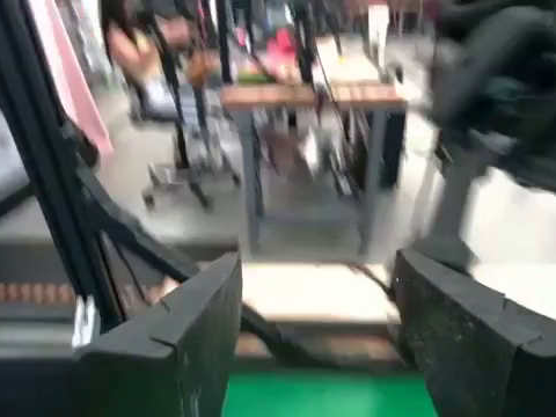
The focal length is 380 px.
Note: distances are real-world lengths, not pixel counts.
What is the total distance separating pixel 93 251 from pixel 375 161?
1.471 meters

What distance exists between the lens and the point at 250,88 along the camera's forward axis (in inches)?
64.47

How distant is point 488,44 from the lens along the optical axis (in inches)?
7.43

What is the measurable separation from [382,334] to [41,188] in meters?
0.406

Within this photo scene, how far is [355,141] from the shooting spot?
2248 mm

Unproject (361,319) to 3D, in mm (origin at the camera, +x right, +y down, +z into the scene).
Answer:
(108, 142, 481)

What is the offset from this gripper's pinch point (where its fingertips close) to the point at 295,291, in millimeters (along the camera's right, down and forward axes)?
(16, 103, 440)

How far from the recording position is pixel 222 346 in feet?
0.277

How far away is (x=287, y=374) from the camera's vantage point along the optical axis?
1.431 ft

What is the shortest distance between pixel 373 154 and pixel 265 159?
852 millimetres

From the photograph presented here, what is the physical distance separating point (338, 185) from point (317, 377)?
5.571 feet

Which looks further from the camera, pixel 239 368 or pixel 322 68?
pixel 322 68

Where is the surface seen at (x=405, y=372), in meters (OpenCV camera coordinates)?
(0.148, 0.189, 0.431)

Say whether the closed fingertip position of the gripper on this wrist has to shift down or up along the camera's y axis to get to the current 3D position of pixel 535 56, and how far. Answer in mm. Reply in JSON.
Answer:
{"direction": "up", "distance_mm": 99}

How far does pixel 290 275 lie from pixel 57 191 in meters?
0.353

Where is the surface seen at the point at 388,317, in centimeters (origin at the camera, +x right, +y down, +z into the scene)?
(14.2, 14.0, 48.0)

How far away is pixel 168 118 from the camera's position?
2001 mm

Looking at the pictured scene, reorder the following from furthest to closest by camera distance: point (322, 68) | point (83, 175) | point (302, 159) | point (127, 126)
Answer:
point (127, 126)
point (302, 159)
point (322, 68)
point (83, 175)

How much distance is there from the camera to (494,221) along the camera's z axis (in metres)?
2.268

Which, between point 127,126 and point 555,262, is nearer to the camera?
point 555,262

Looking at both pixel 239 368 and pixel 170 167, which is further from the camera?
pixel 170 167

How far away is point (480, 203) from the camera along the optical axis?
8.054ft

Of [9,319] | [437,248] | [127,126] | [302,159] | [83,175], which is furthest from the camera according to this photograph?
[127,126]

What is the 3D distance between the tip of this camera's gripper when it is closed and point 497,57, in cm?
15.9

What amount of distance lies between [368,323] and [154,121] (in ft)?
6.102

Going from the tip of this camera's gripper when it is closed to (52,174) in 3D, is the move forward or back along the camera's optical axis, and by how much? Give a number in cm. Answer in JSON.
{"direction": "forward", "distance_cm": 21.2}

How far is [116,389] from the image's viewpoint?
0.138 ft
